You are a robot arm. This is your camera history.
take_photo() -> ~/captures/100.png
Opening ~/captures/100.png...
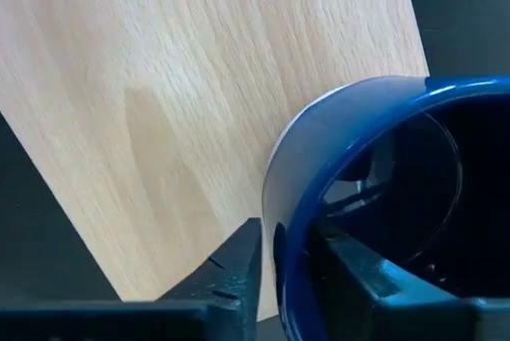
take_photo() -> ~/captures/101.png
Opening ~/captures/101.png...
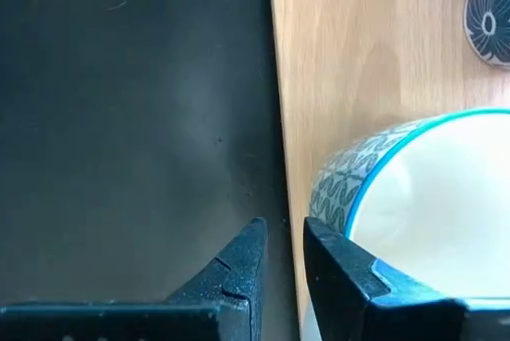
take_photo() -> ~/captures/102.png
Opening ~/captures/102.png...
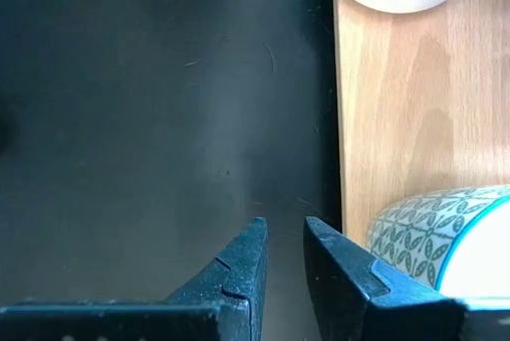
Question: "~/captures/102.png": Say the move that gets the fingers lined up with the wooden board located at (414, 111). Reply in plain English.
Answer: Aiming the tool tip at the wooden board located at (414, 111) without moving forward requires 3.5 in right and 1.0 in up.

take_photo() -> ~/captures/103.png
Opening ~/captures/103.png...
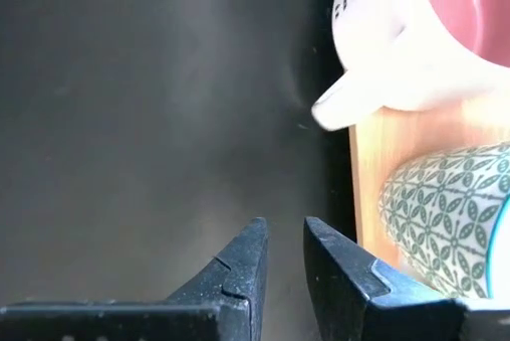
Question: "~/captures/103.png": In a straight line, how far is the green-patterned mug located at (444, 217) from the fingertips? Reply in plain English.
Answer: The Euclidean distance from the gripper fingertips to the green-patterned mug located at (444, 217) is 2.8 in.

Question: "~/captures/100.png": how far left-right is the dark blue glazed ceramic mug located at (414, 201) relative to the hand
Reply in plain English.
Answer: The side-to-side move that centers the gripper on the dark blue glazed ceramic mug located at (414, 201) is 2.7 in right.

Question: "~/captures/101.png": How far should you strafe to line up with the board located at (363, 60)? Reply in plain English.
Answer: Centering the tool tip on the board located at (363, 60) calls for a sideways translation of 1.9 in right.

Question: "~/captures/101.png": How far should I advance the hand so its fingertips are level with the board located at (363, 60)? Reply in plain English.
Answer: Along where the gripper points, the separation between its tips and the board located at (363, 60) is 4.3 in.

